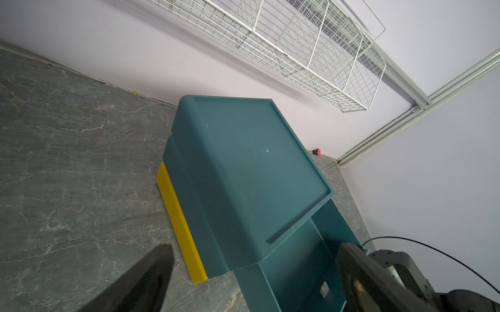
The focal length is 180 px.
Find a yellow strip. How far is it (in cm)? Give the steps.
Position in the image: (179, 215)
Opposite edges: (158, 168), (200, 281)
Span in pixels = √((200 − 158)² + (281 − 168)²) = 121 px
Physical span ≈ 19.8 cm
Distance = focal length × physical span / span in pixels = 180 × 19.8 / 121 = 29.5 cm
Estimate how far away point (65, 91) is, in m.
0.371
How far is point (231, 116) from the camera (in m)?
0.255
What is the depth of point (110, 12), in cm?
35.1
